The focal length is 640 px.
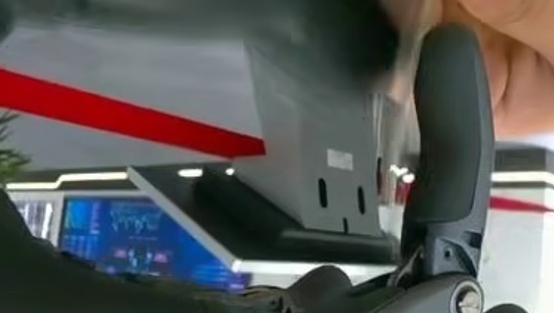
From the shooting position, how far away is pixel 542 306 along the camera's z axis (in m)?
4.784

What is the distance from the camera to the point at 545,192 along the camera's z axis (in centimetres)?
487.0

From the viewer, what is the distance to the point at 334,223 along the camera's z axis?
1.043m

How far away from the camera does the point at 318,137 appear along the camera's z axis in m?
1.068

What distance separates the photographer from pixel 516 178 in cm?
489.6
